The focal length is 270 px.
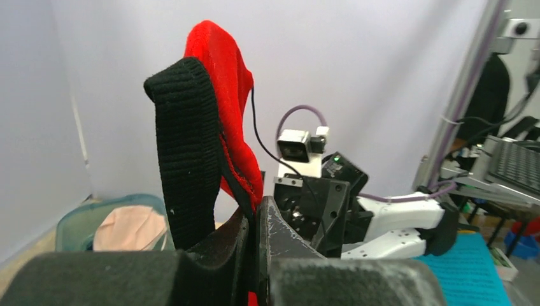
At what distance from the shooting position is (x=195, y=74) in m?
0.084

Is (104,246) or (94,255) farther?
(104,246)

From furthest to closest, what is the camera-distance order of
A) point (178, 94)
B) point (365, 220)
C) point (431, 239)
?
point (431, 239)
point (365, 220)
point (178, 94)

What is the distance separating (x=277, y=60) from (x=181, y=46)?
0.251 m

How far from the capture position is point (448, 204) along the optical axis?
0.537 metres

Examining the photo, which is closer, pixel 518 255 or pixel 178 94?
pixel 178 94

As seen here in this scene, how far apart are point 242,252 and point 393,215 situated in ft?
1.568

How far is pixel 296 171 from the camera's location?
368 millimetres

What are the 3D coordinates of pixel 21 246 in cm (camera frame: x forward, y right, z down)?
(70.7, -65.9, 23.6)

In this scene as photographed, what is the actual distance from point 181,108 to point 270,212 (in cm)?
5.9

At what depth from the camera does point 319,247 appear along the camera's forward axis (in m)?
0.294

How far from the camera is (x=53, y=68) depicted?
28.83 inches

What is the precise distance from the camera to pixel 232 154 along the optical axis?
0.351 feet

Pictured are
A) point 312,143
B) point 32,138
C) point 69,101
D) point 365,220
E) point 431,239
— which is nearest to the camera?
point 312,143

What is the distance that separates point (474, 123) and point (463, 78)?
0.127m

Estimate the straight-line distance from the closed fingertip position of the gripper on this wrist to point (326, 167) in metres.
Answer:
0.282

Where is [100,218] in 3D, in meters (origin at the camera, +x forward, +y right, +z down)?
(0.744, -0.475, 0.173)

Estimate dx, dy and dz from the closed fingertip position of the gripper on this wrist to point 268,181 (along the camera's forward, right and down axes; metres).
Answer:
(0.675, -0.009, 0.052)

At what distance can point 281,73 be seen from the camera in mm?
693

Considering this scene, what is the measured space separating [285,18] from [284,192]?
0.453m

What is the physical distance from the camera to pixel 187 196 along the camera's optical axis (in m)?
0.092

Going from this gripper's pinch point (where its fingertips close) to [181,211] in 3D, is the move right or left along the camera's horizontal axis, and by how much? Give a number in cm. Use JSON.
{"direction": "left", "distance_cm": 2.4}

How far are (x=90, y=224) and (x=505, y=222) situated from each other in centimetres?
213.5

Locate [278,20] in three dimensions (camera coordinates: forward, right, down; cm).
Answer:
(64.3, 1.1, -31.8)

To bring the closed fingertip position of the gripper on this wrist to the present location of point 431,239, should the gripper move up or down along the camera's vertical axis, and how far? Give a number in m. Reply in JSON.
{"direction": "down", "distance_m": 0.146}

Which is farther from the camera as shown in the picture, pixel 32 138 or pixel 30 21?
pixel 32 138

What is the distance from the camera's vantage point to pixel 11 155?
657 millimetres
